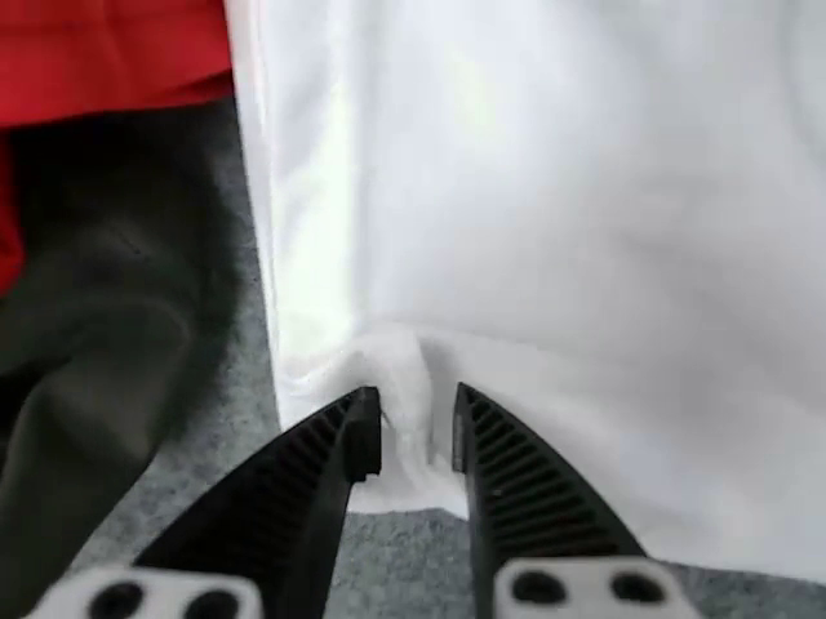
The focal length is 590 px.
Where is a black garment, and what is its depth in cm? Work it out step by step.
Pixel: (101, 316)
Endpoints: (82, 545), (119, 122)
Size in the image = √((119 − 82)² + (545 − 122)²) = 425 px
True size ≈ 8.1 cm
Distance from the camera = focal length × true size / size in the image = 590 × 8.1 / 425 = 11.2 cm
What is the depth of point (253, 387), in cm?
13.4
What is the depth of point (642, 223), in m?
0.120
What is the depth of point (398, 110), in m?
0.113
